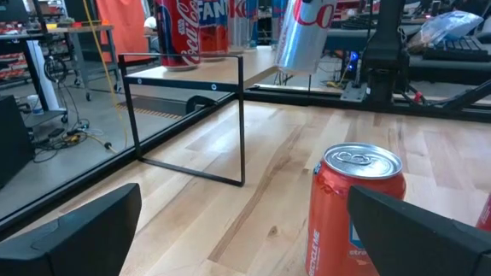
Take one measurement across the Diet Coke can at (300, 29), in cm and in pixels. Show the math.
Real size ≈ 6.2 cm
Edges: (283, 25), (326, 36)
Apparent size = sqrt((326 - 283)^2 + (36 - 25)^2) = 44 px
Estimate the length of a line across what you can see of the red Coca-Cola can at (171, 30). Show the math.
Real size ≈ 6.1 cm
Edges: (157, 31), (198, 30)
Apparent size = sqrt((198 - 157)^2 + (31 - 30)^2) = 41 px
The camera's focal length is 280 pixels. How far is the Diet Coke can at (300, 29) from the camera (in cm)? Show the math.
Depth = focal length * real size / apparent size = 280 * 6.2 / 44 = 39.5 cm
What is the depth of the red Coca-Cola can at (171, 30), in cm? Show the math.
Depth = focal length * real size / apparent size = 280 * 6.1 / 41 = 41.7 cm
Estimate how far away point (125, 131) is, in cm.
295.5
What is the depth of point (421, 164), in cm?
42.5
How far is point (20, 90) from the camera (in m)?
3.659
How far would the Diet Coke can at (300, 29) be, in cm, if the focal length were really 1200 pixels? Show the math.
Depth = focal length * real size / apparent size = 1200 * 6.2 / 44 = 169.1 cm
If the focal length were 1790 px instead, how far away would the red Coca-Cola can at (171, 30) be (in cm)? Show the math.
Depth = focal length * real size / apparent size = 1790 * 6.1 / 41 = 266.3 cm
